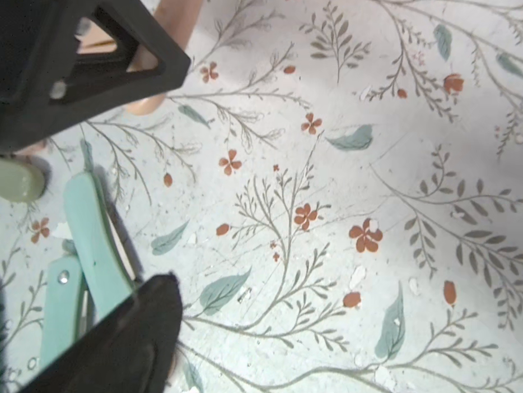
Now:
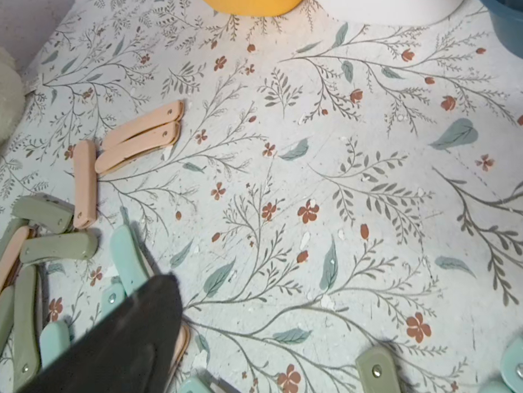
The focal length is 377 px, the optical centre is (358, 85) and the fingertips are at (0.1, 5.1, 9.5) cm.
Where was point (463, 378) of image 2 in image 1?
out of view
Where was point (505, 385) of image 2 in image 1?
out of view
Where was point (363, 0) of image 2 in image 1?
out of view
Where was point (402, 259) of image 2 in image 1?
[504, 352]
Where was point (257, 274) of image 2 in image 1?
[281, 304]
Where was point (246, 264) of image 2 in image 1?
[266, 284]
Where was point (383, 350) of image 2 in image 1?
out of view
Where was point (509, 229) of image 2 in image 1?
out of view
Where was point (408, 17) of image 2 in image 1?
out of view
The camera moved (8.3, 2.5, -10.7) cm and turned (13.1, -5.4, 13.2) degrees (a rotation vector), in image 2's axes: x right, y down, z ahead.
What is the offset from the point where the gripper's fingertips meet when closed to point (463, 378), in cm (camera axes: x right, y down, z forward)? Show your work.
In image 1: out of view, so can't triangulate
Estimated depth: about 20.5 cm
Right of the camera: about 5.7 cm
Down from the camera: about 14.8 cm
From the fingertips = (right, down, depth) - fingertips = (5.7, 14.8, 20.5) - (0.1, 5.1, 9.5) = (5.6, 9.7, 11.0) cm
Between the fingers? no
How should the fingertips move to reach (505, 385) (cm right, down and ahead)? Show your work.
In image 1: out of view, so can't triangulate
Estimated depth: about 19.2 cm
Right of the camera: about 7.5 cm
Down from the camera: about 14.3 cm
From the fingertips = (right, down, depth) - fingertips = (7.5, 14.3, 19.2) - (0.1, 5.1, 9.5) = (7.4, 9.2, 9.7) cm
Between the fingers? no
